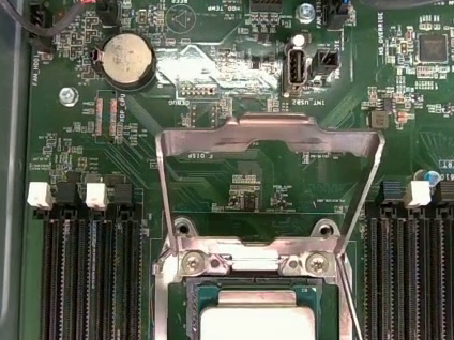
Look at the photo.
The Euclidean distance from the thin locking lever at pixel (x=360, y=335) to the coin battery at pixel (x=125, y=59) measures 0.14 meters.
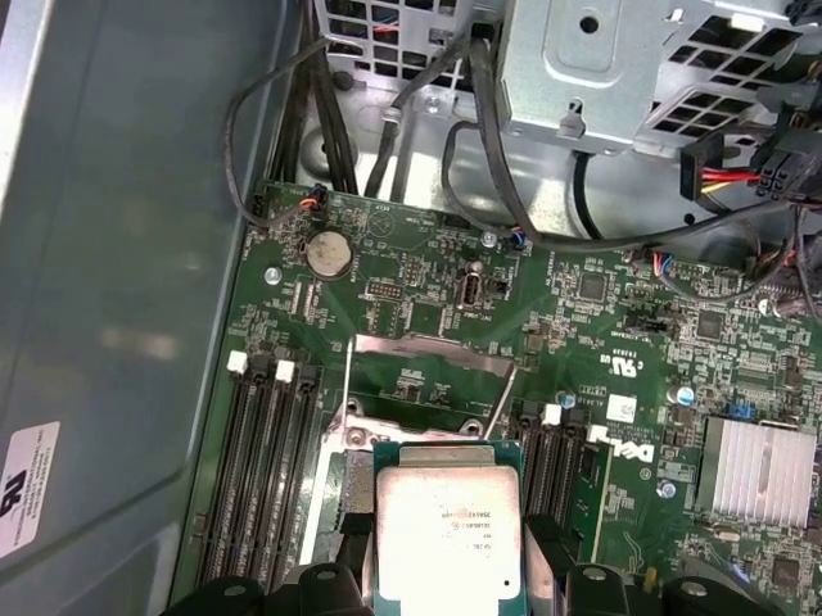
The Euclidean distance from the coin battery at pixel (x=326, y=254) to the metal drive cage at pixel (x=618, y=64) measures 0.13 meters.
